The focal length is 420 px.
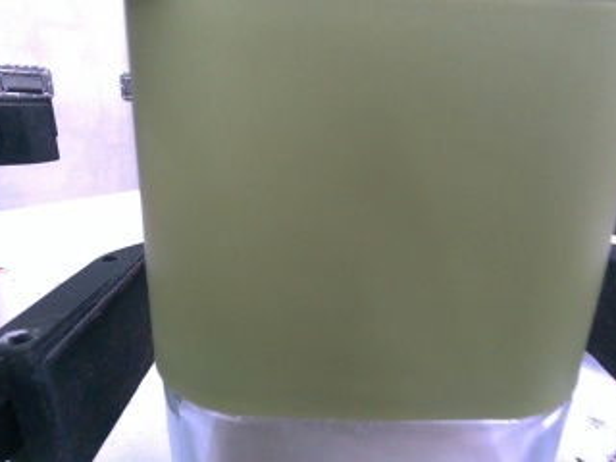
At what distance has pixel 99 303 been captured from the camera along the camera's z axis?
0.217 ft

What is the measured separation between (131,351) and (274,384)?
43mm

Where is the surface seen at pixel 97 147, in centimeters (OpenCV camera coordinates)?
(-78.9, -31.4, 160.3)

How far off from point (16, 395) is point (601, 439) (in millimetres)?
167

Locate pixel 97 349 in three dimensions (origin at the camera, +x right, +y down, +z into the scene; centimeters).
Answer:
(-3.2, 1.8, 6.5)

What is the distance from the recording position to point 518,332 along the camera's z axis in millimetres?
40

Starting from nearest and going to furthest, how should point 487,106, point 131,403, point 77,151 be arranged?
point 487,106 < point 131,403 < point 77,151

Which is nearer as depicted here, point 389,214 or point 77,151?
point 389,214

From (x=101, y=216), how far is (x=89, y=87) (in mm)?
1440

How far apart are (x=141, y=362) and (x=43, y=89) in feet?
5.591

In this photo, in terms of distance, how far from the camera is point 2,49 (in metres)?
1.371

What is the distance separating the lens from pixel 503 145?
0.113ft

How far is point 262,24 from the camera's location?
1.27 inches

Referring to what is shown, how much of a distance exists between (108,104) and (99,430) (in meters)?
1.769

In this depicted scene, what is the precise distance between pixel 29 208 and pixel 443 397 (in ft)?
1.357

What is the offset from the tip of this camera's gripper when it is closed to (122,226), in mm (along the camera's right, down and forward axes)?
(-159, -12, 221)

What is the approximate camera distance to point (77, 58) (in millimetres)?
1510

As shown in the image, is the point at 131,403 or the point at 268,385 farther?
the point at 131,403

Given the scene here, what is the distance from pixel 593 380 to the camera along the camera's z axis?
0.165 meters

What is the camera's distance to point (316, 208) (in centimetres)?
3.7

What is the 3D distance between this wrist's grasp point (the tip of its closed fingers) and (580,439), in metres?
0.103

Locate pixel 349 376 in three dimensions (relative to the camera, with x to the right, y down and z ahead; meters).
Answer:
(0.004, 0.015, 0.042)

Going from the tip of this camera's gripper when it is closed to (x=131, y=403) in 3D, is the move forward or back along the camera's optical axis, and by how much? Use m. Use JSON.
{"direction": "forward", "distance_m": 0.043}

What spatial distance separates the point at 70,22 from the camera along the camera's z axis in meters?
1.482

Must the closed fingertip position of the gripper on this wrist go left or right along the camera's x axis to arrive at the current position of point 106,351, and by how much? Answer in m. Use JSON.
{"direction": "left", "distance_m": 0.047}

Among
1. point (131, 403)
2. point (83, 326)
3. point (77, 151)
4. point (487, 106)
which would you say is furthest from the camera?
point (77, 151)

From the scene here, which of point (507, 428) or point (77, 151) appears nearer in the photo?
point (507, 428)
